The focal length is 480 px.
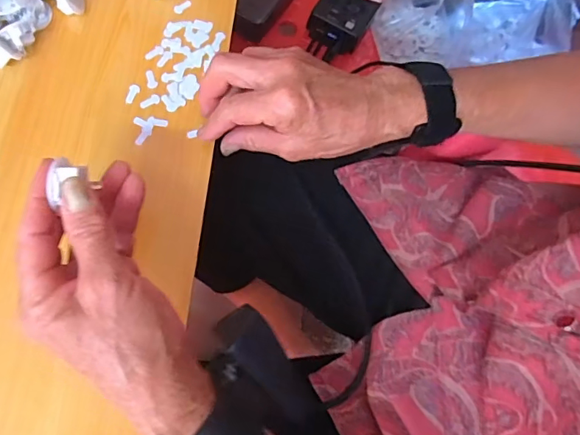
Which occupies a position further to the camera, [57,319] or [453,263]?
[453,263]

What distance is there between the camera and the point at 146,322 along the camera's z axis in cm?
24.0

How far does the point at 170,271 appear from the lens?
36.9cm

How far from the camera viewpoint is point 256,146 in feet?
1.194

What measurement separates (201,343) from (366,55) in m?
0.498

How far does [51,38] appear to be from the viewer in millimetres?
368

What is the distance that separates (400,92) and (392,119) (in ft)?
0.070

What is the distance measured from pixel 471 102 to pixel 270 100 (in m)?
0.143

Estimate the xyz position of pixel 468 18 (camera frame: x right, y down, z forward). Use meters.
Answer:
(0.323, -0.380, 0.946)

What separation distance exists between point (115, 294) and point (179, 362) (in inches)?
2.03

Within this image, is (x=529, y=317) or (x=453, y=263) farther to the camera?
(x=453, y=263)

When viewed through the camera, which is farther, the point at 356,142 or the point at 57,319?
the point at 356,142

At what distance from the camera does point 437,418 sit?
392mm

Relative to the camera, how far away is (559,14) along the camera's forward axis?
0.913 m

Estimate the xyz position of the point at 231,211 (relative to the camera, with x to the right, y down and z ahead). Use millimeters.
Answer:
(-60, -7, 463)

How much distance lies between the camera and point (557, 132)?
15.28 inches

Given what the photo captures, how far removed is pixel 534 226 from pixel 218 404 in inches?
11.17

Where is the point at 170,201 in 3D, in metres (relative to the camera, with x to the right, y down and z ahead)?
(-0.098, -0.013, 0.373)

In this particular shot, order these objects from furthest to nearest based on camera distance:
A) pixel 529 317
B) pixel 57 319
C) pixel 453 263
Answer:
1. pixel 453 263
2. pixel 529 317
3. pixel 57 319

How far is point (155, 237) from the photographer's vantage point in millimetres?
369

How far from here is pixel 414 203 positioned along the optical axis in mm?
454

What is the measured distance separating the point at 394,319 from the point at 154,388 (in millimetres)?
236

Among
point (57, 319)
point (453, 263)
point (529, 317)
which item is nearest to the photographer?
point (57, 319)
